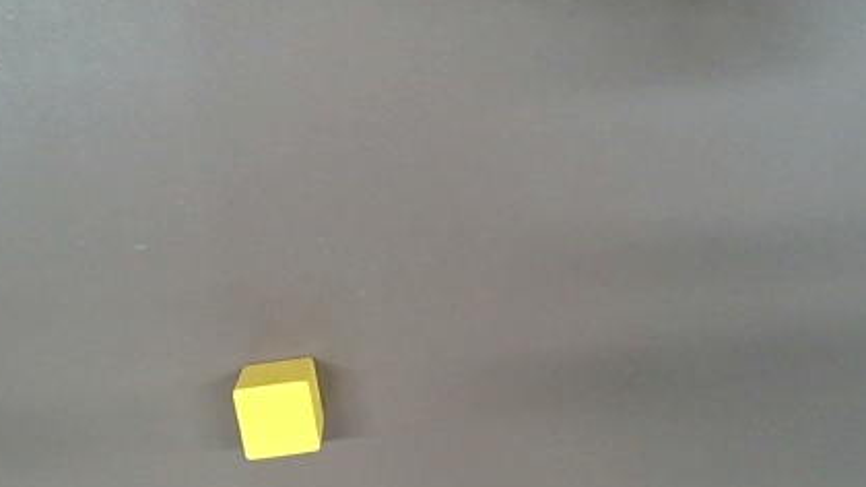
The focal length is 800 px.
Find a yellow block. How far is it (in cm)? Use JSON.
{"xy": [279, 409], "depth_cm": 49.7}
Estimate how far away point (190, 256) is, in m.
0.537
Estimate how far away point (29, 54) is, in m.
0.505
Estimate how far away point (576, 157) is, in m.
0.518
